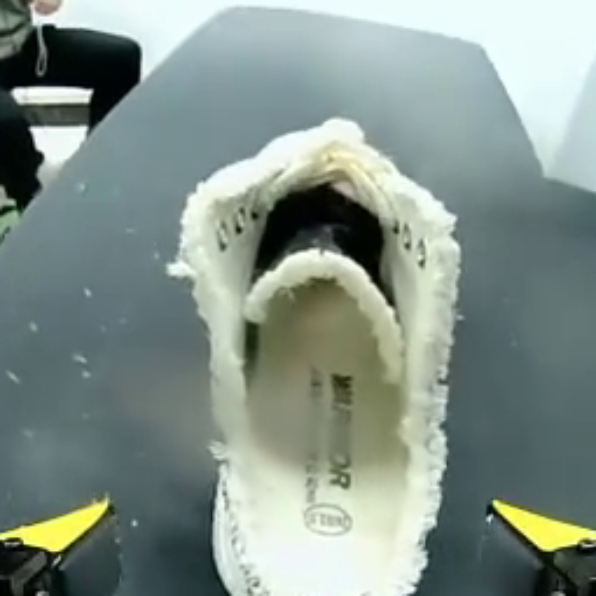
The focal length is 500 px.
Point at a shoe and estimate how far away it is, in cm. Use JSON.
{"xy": [316, 262], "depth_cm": 15.6}
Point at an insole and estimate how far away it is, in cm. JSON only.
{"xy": [333, 456], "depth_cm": 18.1}
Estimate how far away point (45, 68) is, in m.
1.050
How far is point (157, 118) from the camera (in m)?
0.371
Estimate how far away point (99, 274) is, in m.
0.260
